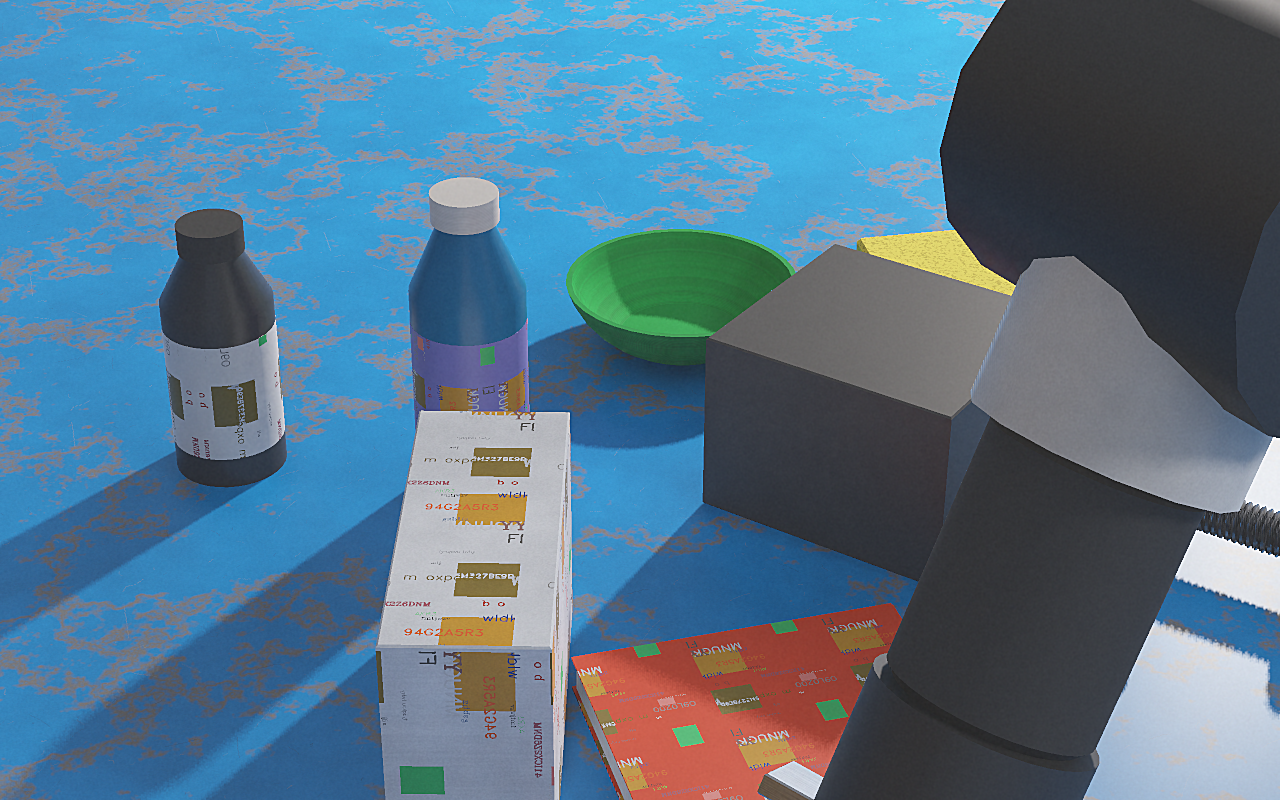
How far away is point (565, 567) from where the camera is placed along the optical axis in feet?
2.997

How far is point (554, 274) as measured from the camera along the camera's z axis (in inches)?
49.57

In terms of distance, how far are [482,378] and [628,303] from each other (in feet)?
0.701

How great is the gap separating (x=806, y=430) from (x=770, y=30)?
61.6cm

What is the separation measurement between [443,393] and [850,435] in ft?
0.587

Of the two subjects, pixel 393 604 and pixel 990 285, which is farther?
pixel 990 285

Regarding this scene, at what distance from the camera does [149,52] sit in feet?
5.015

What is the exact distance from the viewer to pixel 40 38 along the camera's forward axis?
154.9cm

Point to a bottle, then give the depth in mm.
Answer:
[221,356], 1040 mm

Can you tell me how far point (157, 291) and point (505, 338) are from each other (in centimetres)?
30.5

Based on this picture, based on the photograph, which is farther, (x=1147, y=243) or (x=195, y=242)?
(x=195, y=242)

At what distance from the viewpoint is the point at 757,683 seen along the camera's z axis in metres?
0.923

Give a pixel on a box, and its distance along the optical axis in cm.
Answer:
[849,405], 99.0 cm

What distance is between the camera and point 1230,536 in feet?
3.298

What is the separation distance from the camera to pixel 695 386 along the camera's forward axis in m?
1.156

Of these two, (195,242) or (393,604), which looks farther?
(195,242)

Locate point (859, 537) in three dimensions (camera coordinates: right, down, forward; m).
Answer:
(0.096, 0.060, 1.019)

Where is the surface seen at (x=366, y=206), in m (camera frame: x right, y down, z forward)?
(-0.157, -0.111, 1.331)

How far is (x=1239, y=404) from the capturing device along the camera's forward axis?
51.3 cm
